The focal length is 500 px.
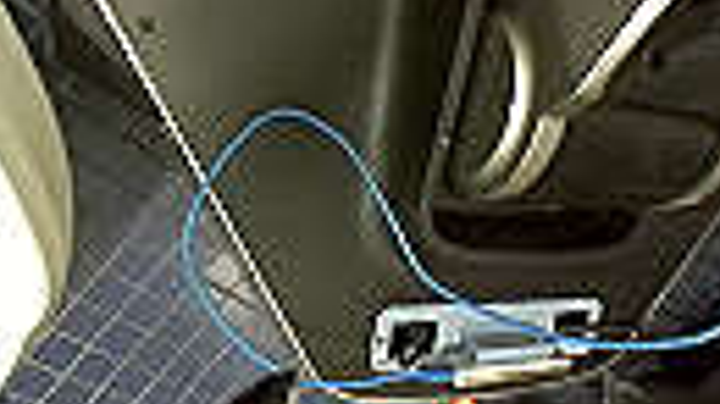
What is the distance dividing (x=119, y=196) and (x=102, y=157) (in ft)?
0.167

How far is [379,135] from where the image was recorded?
331 mm

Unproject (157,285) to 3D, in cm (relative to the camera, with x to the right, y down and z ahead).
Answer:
(-26.8, 11.0, 65.6)

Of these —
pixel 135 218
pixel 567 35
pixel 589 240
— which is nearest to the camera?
pixel 567 35

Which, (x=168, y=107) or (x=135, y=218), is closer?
(x=168, y=107)

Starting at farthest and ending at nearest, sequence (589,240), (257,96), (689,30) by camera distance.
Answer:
1. (589,240)
2. (257,96)
3. (689,30)

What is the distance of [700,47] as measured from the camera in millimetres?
210

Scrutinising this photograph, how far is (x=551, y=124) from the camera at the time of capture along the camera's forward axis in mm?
267

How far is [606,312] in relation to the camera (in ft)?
1.511

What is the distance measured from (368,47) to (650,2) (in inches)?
6.21

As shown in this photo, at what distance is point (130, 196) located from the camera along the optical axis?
0.606 metres

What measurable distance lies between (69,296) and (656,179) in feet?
2.105

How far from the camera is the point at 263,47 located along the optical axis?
0.970ft

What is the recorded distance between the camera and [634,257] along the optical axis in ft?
1.489

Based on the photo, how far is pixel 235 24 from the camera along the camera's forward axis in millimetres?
288

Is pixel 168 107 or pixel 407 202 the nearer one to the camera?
pixel 168 107

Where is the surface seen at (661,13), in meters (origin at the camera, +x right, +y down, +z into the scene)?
(0.133, -0.083, 0.219)

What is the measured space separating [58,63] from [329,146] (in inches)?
15.28

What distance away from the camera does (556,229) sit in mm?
418

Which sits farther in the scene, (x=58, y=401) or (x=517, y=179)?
(x=58, y=401)

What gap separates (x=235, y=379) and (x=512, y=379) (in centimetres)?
48.5

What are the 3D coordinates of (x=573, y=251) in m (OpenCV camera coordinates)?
(0.169, 0.040, 0.393)

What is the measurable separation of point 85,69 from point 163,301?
1.323 ft
